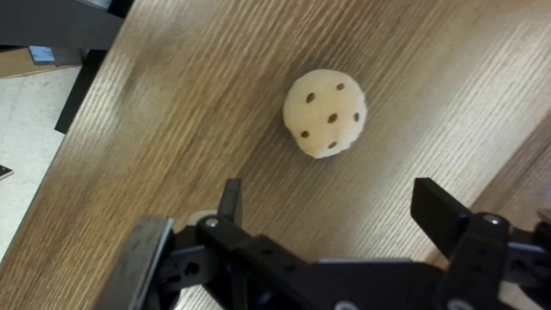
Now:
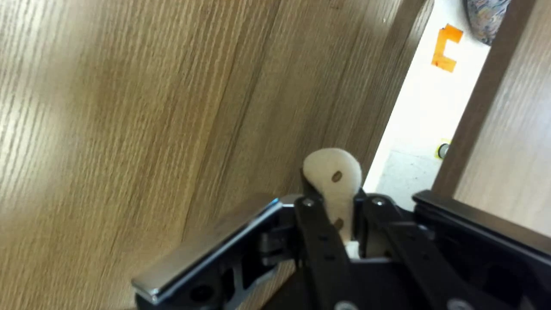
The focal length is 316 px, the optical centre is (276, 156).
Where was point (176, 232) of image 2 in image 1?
hidden
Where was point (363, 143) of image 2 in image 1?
out of view
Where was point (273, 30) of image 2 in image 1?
out of view
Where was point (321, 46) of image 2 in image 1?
out of view
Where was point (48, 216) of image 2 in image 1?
[371, 167]
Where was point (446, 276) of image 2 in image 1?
on the gripper
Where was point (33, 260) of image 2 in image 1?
[340, 204]
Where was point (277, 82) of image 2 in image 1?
out of view
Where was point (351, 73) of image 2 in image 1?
out of view
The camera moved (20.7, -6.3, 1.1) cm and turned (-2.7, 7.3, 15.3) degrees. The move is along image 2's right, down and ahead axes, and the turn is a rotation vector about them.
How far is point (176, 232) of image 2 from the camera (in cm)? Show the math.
Match in image 1: hidden, so can't triangulate
Depth ≈ 26.9 cm
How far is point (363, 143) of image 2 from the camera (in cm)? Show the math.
Match in image 1: out of view, so can't triangulate
Depth ≈ 30.6 cm
